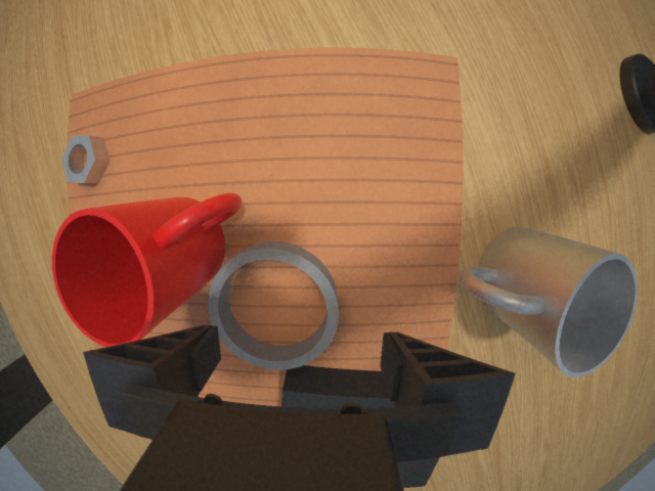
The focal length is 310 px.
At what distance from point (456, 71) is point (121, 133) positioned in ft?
0.880

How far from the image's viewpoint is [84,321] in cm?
12.6

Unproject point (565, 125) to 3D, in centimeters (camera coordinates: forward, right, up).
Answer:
(19.6, 20.7, 10.5)

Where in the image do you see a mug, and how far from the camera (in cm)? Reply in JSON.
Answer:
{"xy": [115, 271], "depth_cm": 17.0}

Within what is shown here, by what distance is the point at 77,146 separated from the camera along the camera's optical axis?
0.185m

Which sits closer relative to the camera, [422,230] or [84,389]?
[422,230]

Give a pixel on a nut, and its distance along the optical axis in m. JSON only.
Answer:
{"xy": [77, 159], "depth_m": 0.194}

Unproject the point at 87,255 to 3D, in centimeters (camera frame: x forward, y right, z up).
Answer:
(14.3, -14.3, -0.6)

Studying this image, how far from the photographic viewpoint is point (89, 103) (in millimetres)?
193

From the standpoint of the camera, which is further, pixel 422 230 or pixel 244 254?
pixel 422 230

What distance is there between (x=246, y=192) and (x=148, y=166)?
0.279 feet

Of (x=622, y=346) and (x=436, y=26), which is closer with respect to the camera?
(x=436, y=26)

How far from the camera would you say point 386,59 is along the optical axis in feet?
0.622

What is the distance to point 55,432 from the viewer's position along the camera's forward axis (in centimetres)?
137.8

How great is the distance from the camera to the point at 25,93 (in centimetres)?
18.7

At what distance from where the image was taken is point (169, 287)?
0.133 meters

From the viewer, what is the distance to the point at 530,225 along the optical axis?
21.3 cm

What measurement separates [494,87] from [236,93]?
0.196 meters

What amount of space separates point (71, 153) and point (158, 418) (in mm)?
238
